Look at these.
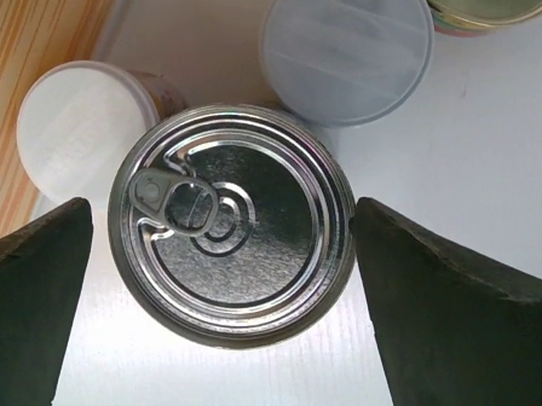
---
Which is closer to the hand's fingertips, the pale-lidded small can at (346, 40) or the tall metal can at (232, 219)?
tall metal can
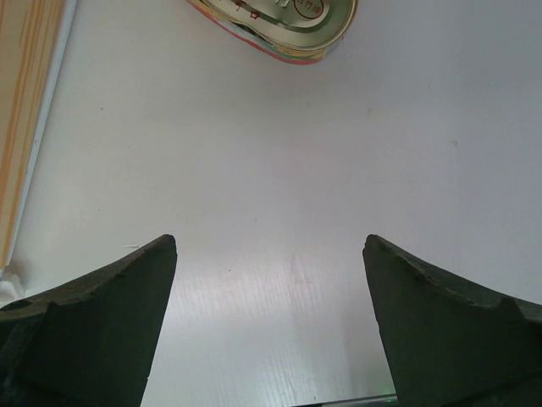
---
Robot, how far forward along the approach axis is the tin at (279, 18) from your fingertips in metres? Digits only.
0.137
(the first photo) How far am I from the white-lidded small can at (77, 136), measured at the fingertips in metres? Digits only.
0.086
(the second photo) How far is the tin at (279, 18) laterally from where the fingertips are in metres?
right 0.007
